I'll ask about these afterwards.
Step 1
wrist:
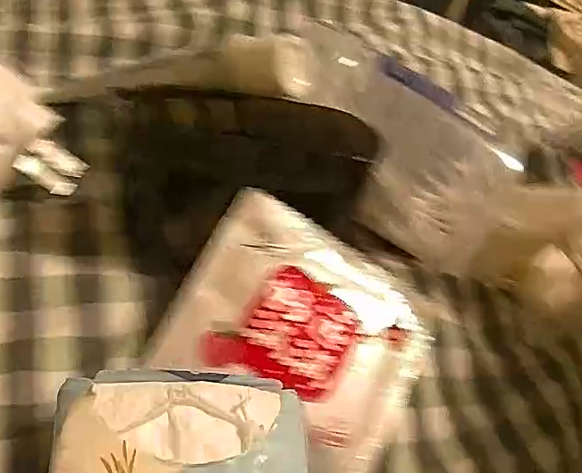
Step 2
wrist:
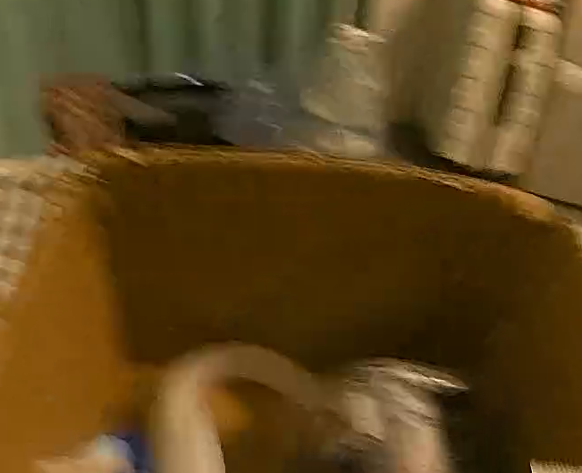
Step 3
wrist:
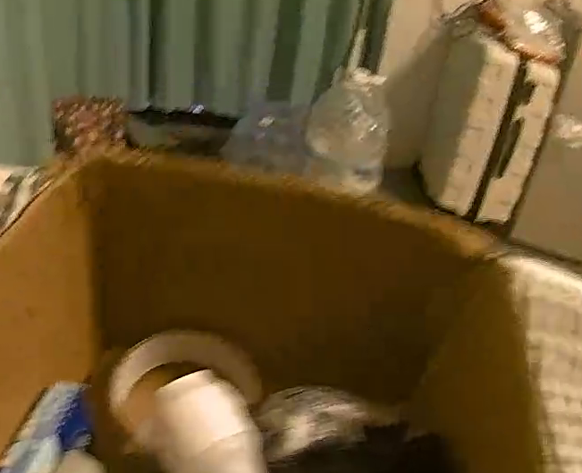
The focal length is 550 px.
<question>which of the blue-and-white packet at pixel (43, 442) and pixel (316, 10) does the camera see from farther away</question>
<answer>Pixel (316, 10).</answer>
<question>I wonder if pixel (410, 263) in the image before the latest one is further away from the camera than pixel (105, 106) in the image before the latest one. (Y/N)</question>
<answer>N.</answer>
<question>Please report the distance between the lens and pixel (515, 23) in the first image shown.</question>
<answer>1417mm.</answer>
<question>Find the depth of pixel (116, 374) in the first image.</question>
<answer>105mm.</answer>
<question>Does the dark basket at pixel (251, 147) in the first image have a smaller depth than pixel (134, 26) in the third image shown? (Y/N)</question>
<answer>Y.</answer>
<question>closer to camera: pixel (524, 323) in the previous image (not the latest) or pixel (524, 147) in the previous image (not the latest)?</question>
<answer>Pixel (524, 323) in the previous image (not the latest).</answer>
